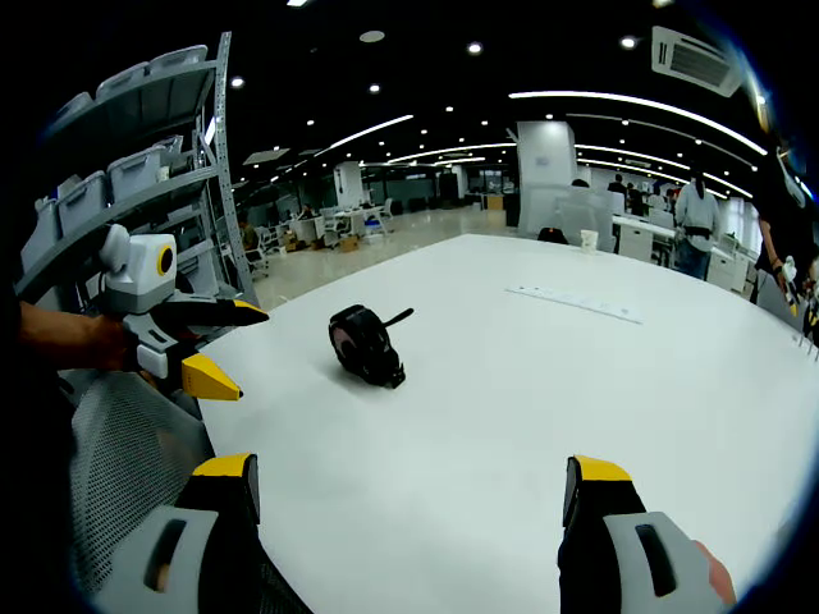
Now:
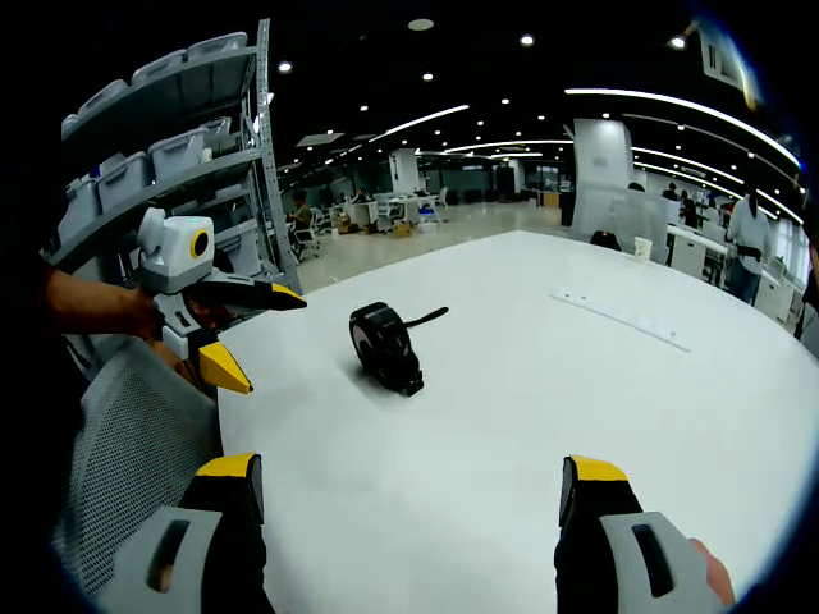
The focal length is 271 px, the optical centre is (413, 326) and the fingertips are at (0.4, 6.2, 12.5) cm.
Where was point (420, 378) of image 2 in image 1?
[402, 370]
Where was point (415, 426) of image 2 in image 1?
[402, 424]
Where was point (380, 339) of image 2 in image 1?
[363, 337]
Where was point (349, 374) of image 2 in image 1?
[331, 376]
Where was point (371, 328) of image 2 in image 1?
[353, 328]
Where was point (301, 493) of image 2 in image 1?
[295, 500]
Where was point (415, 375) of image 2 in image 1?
[396, 368]
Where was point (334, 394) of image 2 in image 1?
[319, 396]
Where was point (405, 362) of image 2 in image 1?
[385, 359]
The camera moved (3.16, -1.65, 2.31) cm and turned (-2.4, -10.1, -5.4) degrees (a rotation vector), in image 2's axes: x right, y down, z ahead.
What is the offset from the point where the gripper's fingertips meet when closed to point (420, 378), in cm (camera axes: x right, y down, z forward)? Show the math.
In image 1: (402, 370)
Lens distortion: small
Without the rotation = (402, 370) rotated by (2.4, 10.1, 5.4) degrees = (446, 360)
Disparity in x = 446 - 420 = 26 px
Pixels from centre = 446 - 413 = 33 px
Depth = (focal length * move right - pixels from centre * move ahead) / disparity = (271 * 3.16 - 33 * 2.31) / 26 = (856.36 - 76.23) / 26 = 780.13 / 26 = 30.0 cm
Right of the camera = (x - centre x) * depth / focal length = (420 - 413) * 30.0 / 271 = 0.8 cm
Down from the camera = (y - centre y) * depth / focal length = (378 - 326) * 30.0 / 271 = 5.8 cm
From the fingertips = (right, down, depth) - fingertips = (0.8, 5.8, 30.0) - (0.4, 6.2, 12.5) = (0.4, -0.4, 17.5) cm
Between the fingers? no
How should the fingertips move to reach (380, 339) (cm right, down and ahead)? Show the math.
In image 1: (363, 337)
Lens distortion: small
Without the rotation = (363, 337) rotated by (2.4, 10.1, 5.4) degrees = (411, 323)
Disparity in x = 411 - 380 = 31 px
Pixels from centre = 411 - 413 = -2 px
Depth = (focal length * move right - pixels from centre * move ahead) / disparity = (271 * 3.16 - (-2) * 2.31) / 31 = (856.36 - (-4.62)) / 31 = 860.98 / 31 = 27.8 cm
Right of the camera = (x - centre x) * depth / focal length = (380 - 413) * 27.8 / 271 = -3.4 cm
Down from the camera = (y - centre y) * depth / focal length = (339 - 326) * 27.8 / 271 = 1.3 cm
From the fingertips = (right, down, depth) - fingertips = (-3.4, 1.3, 27.8) - (0.4, 6.2, 12.5) = (-3.8, -4.9, 15.3) cm
Between the fingers? no
